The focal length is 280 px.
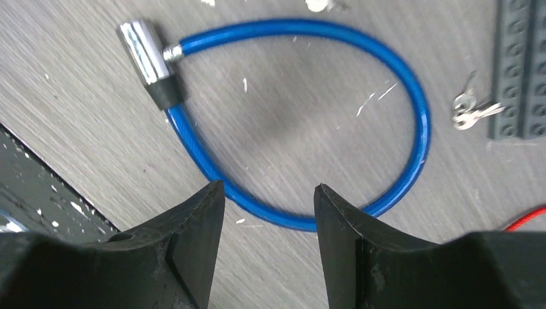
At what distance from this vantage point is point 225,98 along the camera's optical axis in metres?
0.222

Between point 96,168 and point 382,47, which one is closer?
point 382,47

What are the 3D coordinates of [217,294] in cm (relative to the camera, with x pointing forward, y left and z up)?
(29.0, 6.0, -14.6)

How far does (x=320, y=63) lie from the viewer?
0.708 ft

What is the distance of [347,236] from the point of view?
8.1 centimetres

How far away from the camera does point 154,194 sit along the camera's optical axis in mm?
248

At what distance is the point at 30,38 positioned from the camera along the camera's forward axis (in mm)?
201

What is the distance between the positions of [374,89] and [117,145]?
0.711 feet

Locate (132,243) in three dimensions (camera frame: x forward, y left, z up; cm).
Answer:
(6.5, 3.4, -2.1)

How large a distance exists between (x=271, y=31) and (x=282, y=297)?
259 mm

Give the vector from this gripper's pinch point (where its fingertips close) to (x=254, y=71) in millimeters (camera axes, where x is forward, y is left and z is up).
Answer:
(66, 13, 82)

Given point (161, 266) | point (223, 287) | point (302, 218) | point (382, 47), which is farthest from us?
point (223, 287)

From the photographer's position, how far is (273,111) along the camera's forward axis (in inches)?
8.94

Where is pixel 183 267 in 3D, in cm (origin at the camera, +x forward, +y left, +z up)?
(8.0, 2.6, -3.3)

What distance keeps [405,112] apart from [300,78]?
0.307ft

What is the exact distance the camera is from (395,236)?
0.076 metres

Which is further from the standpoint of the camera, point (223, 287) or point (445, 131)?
point (223, 287)

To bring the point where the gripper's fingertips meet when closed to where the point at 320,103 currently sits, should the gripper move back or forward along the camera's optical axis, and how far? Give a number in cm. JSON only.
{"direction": "forward", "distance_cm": 7.7}

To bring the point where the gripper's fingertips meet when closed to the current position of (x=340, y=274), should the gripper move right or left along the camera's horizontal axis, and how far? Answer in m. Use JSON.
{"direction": "right", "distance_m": 0.024}

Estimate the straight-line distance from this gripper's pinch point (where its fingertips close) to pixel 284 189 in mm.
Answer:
104

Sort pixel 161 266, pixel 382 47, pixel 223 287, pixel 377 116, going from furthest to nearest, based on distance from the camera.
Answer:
pixel 223 287, pixel 377 116, pixel 382 47, pixel 161 266

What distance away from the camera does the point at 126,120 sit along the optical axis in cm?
22.4

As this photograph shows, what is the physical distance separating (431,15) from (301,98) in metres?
0.114

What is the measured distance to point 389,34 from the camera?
0.211 m

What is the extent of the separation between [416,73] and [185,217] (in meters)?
0.211

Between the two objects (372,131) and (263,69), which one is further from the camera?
(372,131)

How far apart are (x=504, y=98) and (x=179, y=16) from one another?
26.0cm
